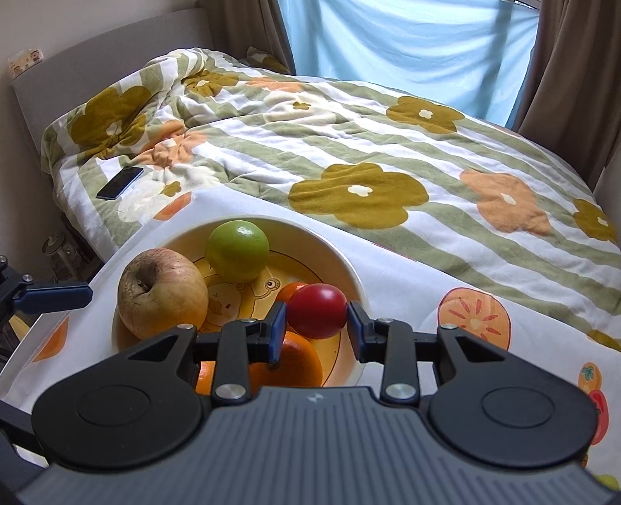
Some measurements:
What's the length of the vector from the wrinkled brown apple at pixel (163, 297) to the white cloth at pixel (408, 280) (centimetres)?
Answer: 20.5 cm
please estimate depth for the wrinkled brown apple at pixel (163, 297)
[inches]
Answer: 6.5 in
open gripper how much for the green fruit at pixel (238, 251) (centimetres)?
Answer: 5.1 cm
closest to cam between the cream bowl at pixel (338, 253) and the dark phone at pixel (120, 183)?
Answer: The cream bowl
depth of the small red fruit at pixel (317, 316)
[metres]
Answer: 0.131 m
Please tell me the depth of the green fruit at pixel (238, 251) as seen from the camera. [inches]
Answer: 8.5 in
